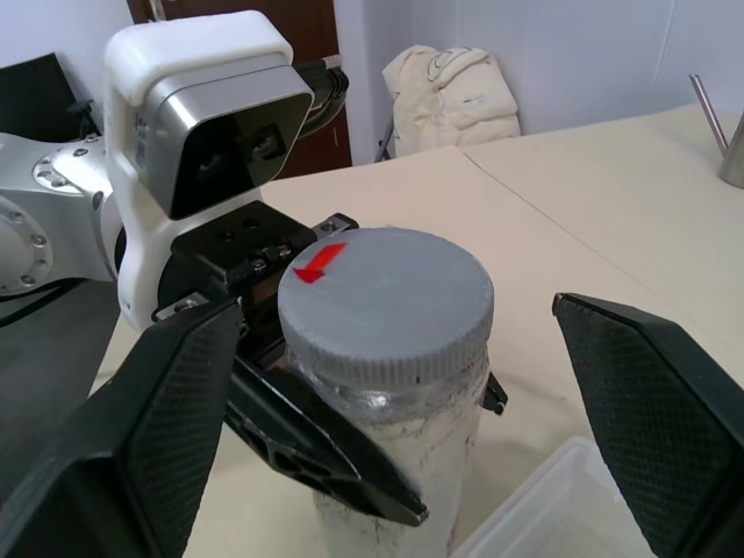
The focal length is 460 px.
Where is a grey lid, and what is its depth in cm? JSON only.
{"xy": [396, 316], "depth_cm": 9.8}
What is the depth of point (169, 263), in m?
0.149
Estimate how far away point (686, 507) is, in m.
0.063
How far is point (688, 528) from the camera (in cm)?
6.3
